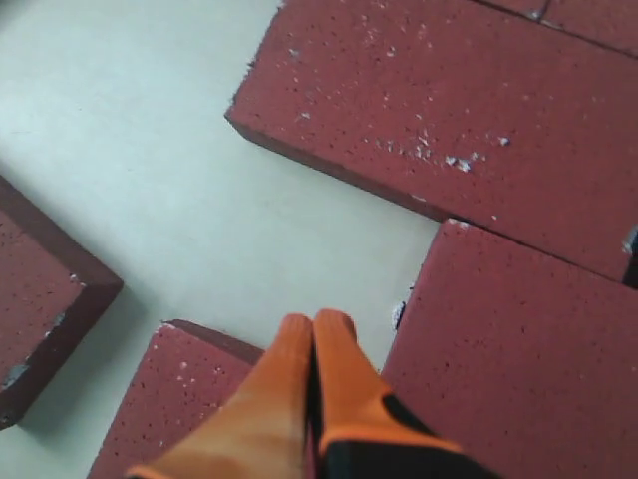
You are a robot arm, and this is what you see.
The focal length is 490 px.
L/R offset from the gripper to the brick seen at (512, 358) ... right 10.4cm
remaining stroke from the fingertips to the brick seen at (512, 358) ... 11.3cm
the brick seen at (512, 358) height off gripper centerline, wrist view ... down 8.7cm
